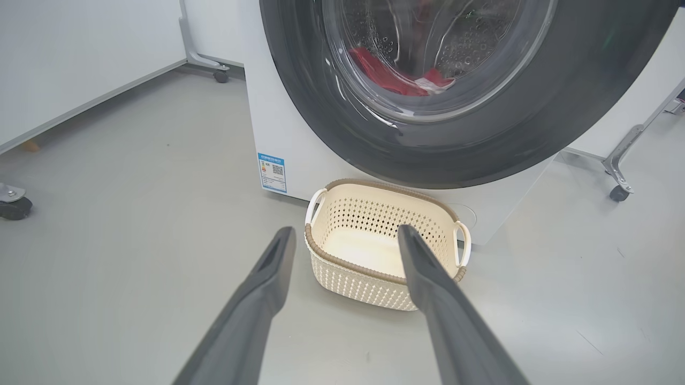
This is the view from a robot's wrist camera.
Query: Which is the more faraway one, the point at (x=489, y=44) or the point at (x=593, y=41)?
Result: point at (x=489, y=44)
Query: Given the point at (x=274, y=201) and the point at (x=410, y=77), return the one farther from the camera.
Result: point at (x=274, y=201)
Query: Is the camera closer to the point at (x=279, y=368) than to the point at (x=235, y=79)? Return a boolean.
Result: True
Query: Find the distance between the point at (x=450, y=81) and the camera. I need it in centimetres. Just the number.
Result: 44.1
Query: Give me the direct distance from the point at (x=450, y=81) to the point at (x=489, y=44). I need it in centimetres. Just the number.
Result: 7.4
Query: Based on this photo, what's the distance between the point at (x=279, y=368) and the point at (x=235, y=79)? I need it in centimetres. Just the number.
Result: 118.3
